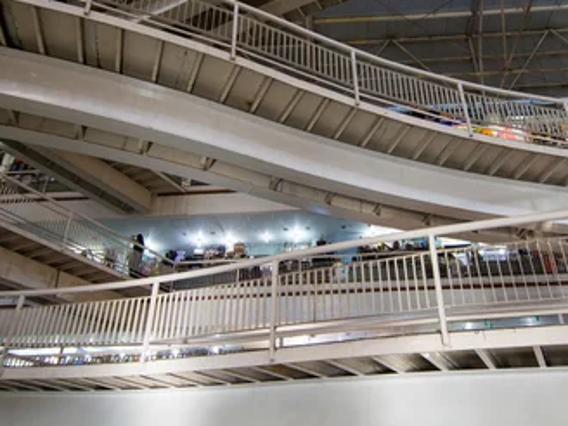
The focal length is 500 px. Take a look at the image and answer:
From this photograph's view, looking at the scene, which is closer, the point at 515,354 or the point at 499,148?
the point at 515,354

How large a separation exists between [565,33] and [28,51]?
2127cm

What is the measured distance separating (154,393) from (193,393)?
26.2 inches

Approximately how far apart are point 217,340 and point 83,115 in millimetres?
4140

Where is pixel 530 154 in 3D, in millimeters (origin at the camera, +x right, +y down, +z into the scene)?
(4811, -1127, 9245)

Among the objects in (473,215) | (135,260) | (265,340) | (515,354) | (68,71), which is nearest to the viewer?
(515,354)

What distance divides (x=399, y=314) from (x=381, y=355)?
26.2 inches

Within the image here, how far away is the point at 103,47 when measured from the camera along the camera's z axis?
798 cm

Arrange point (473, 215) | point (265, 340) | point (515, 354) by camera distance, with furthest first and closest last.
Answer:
point (473, 215)
point (265, 340)
point (515, 354)

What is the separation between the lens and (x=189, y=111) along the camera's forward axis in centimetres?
840

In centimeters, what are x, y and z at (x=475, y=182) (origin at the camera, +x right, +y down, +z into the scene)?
(391, -62, 982)

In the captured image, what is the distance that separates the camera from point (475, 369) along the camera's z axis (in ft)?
17.4

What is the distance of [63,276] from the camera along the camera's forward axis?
1628 cm

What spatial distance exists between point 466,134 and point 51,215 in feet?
52.6

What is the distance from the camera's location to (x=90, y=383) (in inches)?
295

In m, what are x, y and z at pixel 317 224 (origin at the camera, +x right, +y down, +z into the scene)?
(1.41, 0.43, 20.05)

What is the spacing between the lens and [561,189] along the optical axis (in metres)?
9.99

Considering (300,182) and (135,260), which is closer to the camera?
(300,182)

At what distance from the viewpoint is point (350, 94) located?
10.5 meters

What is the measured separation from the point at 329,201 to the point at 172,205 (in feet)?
36.4

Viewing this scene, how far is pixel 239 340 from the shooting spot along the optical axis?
246 inches

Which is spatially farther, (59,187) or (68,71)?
(59,187)

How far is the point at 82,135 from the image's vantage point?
9.05 metres
